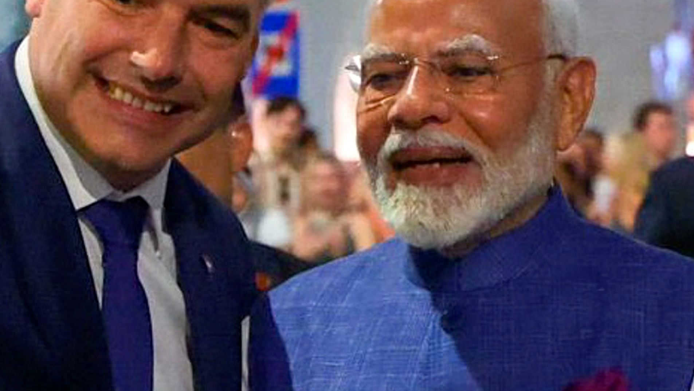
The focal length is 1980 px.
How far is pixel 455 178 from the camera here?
3034 mm

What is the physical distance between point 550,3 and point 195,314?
80 centimetres

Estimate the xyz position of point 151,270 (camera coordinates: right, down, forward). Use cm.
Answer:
(-27, 10, 277)

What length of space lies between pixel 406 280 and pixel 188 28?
0.83 metres

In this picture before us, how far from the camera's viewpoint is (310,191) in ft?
29.2

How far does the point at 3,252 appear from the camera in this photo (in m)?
2.49

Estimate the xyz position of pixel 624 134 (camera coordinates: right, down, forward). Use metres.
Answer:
(1.44, -0.32, 10.37)

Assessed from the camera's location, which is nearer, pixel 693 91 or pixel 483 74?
pixel 483 74

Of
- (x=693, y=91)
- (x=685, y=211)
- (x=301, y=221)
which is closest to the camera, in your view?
(x=685, y=211)

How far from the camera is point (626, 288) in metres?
3.00

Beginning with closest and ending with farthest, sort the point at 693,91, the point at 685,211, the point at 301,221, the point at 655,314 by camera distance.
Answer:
the point at 655,314 < the point at 685,211 < the point at 301,221 < the point at 693,91

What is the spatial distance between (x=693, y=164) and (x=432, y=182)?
2039mm

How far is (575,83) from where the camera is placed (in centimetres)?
320

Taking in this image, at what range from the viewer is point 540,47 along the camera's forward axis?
3102 millimetres

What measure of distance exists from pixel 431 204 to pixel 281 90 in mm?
8294

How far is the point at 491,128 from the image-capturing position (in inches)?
120

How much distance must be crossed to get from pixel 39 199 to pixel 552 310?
2.88ft

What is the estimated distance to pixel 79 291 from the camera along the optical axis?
251 cm

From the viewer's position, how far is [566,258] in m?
3.10

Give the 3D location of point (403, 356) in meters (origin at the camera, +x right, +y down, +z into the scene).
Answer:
(0.09, 0.25, 3.10)

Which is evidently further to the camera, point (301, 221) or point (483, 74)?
point (301, 221)

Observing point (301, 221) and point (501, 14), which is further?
point (301, 221)

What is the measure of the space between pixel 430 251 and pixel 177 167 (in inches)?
17.6
